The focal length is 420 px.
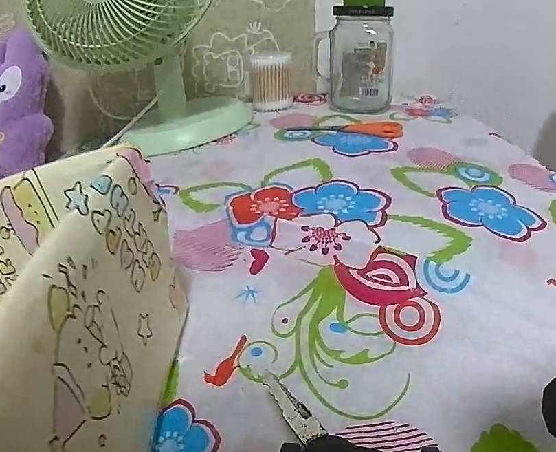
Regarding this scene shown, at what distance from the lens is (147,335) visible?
164mm

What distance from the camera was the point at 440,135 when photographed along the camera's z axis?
1.435 ft

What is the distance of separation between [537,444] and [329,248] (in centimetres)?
16.4

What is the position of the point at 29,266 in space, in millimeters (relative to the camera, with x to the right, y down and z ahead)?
(-68, 6, 102)

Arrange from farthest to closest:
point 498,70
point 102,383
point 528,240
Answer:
1. point 498,70
2. point 528,240
3. point 102,383

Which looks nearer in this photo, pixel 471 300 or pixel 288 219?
pixel 471 300

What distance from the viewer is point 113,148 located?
0.578 feet

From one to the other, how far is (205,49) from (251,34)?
68mm

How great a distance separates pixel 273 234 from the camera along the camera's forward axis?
0.919 ft

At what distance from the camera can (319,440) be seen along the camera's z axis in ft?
0.382

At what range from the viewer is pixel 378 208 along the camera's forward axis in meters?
0.297

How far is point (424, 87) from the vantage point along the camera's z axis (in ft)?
2.154

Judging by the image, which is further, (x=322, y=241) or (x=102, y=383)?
(x=322, y=241)

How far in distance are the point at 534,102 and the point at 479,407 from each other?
0.743 metres

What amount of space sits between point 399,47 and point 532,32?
0.263m

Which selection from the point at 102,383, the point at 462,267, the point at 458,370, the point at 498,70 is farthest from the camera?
the point at 498,70

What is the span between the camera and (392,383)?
167mm

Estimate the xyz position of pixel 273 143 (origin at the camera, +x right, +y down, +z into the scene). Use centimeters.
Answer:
(-0.6, -8.7, 44.1)

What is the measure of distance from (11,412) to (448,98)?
738 millimetres

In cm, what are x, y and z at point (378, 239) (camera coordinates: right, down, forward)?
(6.3, 0.8, 26.4)

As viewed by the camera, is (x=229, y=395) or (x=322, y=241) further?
(x=322, y=241)

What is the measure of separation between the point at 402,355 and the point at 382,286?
0.166 feet

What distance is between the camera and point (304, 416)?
15.9 centimetres
